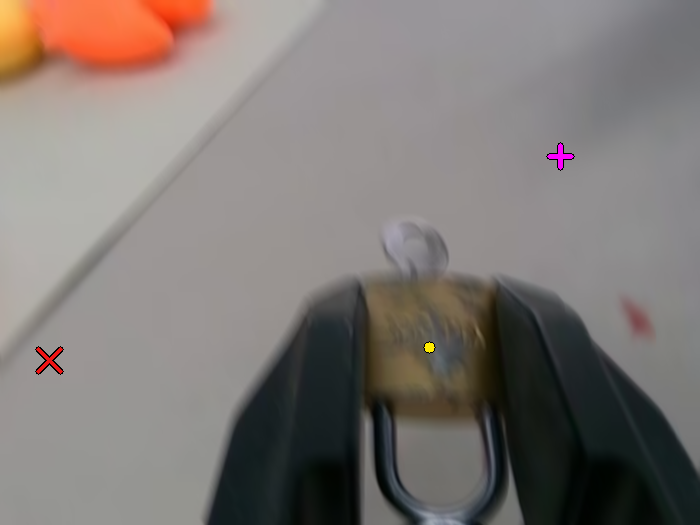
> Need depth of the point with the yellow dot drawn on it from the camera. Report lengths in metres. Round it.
The point with the yellow dot drawn on it sits about 0.09 m away.
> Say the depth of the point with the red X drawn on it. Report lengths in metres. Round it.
The depth is 0.21 m.
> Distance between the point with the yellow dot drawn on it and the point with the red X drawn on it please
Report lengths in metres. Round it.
Just about 0.18 m.
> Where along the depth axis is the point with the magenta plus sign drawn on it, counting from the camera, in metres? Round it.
Depth: 0.24 m.
